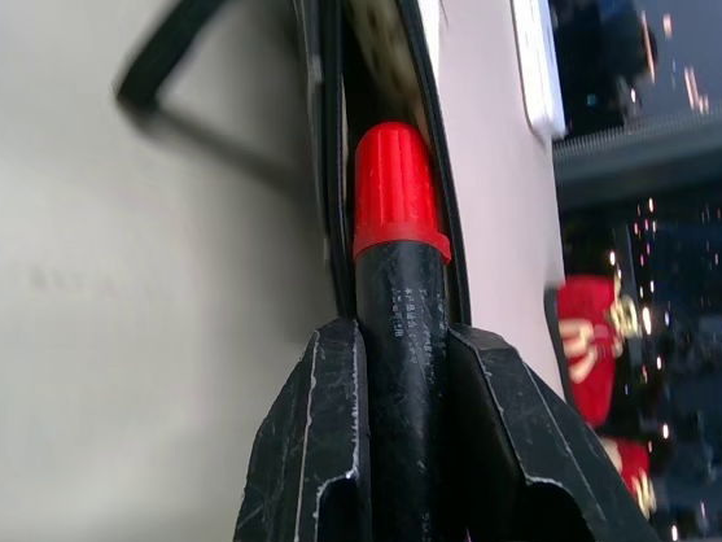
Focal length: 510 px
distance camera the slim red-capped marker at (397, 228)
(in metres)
about 0.100 metres
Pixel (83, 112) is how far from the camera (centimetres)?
about 12.5 centimetres
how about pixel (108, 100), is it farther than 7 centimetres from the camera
yep
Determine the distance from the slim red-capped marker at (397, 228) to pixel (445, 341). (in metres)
about 0.024 metres
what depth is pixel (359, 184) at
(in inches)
about 4.4 inches
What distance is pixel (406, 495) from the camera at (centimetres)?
about 7.2 centimetres
